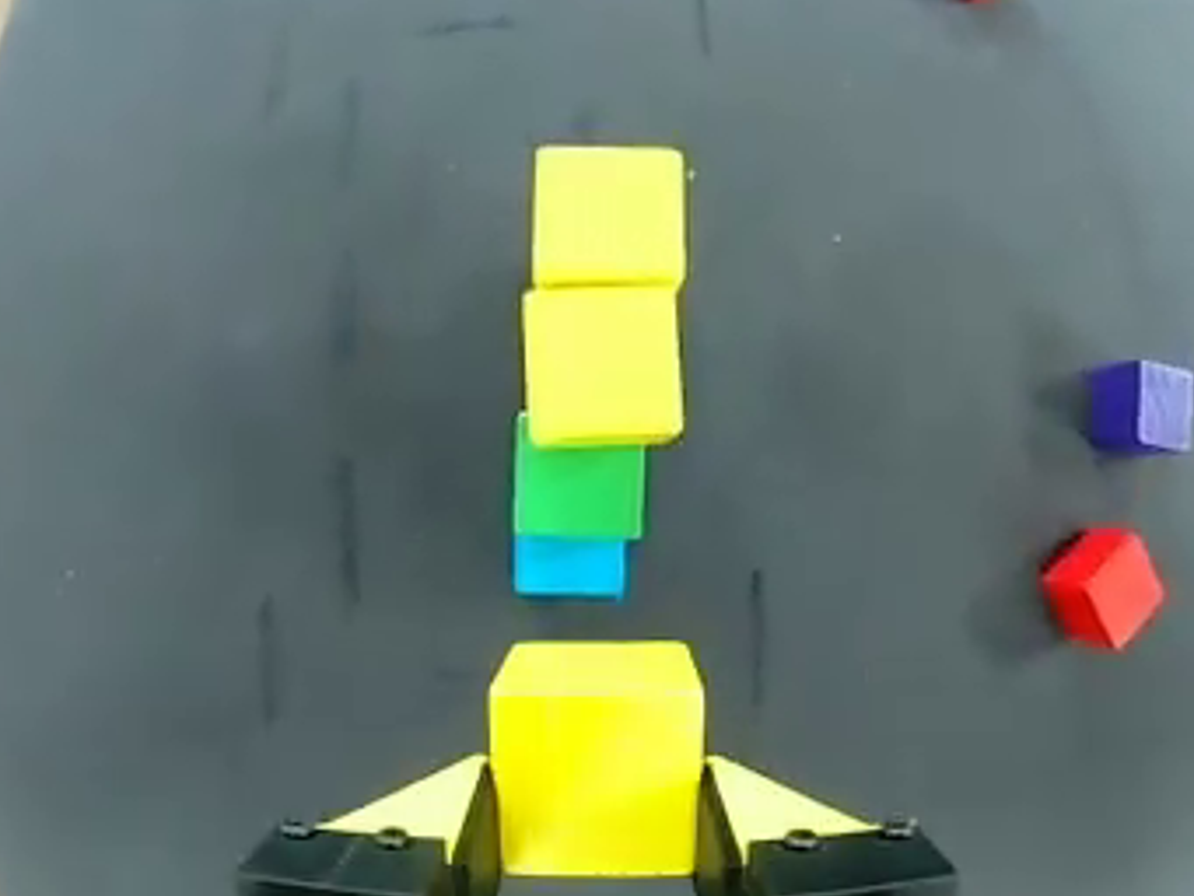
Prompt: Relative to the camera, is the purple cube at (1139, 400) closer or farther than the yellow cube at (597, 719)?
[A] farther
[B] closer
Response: A

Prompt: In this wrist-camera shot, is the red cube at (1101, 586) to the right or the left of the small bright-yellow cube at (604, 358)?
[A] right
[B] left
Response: A

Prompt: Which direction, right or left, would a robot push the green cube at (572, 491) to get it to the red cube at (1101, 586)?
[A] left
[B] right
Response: B

